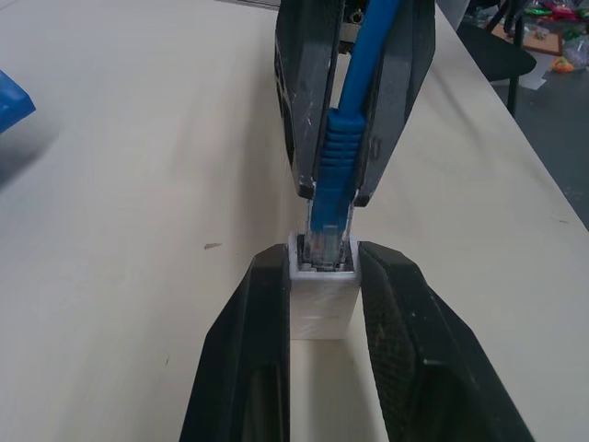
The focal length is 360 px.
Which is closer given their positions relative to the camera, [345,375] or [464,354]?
[464,354]

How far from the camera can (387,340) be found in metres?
0.072

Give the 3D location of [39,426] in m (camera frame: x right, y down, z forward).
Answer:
(-0.069, 0.055, 0.096)

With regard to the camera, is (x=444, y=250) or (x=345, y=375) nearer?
(x=345, y=375)

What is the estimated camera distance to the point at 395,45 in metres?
0.079

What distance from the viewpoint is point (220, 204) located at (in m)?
0.156

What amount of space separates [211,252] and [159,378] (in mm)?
48

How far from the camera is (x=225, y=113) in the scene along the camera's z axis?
20.5 cm

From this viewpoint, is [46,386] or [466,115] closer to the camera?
[46,386]

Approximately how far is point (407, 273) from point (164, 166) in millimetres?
132

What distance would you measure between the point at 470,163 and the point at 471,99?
0.074 metres

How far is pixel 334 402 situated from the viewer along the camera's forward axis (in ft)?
0.341

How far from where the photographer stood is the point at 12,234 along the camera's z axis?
138 mm

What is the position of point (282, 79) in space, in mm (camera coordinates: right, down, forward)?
(-3, -32, 80)

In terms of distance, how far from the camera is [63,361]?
108mm

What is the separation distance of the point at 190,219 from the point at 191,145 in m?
0.051

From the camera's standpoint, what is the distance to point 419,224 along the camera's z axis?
15.9cm
